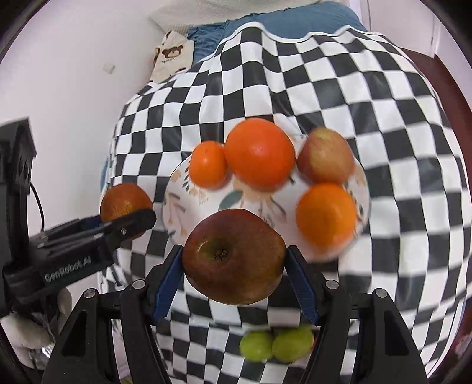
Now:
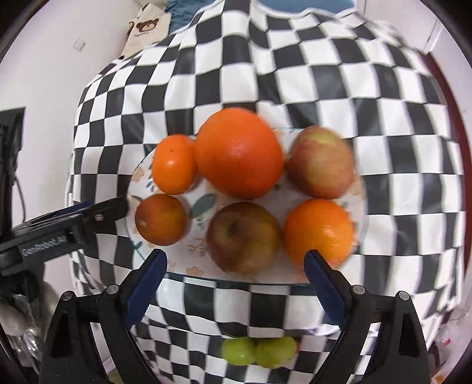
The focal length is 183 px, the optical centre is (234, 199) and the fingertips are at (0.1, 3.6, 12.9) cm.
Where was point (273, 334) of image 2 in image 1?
[292, 322]
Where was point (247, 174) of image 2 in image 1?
[266, 171]
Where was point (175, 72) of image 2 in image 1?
[206, 93]
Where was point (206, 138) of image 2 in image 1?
[233, 144]
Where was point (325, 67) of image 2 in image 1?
[326, 81]
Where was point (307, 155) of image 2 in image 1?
[313, 151]
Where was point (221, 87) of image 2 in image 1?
[243, 105]
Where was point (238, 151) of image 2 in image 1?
[258, 153]
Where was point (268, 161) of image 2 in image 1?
[283, 160]
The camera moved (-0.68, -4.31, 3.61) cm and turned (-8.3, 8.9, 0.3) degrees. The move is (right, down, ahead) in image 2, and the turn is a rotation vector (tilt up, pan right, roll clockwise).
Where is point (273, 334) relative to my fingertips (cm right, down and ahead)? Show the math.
Match in image 1: (292, 322)
Lens distortion: too large to triangulate
Depth ≈ 17.7 cm
Right of the camera ≈ 4.9 cm
Down from the camera ≈ 16.8 cm
From the fingertips = (right, down, depth) - fingertips = (4.9, 16.8, 17.7) - (0.1, 3.6, 12.9) = (4.8, 13.2, 4.8) cm
Would closing now pinch that exact spot? no
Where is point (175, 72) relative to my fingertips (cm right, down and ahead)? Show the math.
Match in image 1: (206, 93)
Lens distortion: too large to triangulate
Depth ≈ 19.2 cm
Right of the camera ≈ -7.9 cm
Down from the camera ≈ -17.2 cm
From the fingertips = (right, down, depth) - fingertips = (-7.9, -17.2, 19.2) - (0.1, 3.6, 12.9) = (-8.0, -20.8, 6.3) cm
Would closing now pinch that exact spot? no
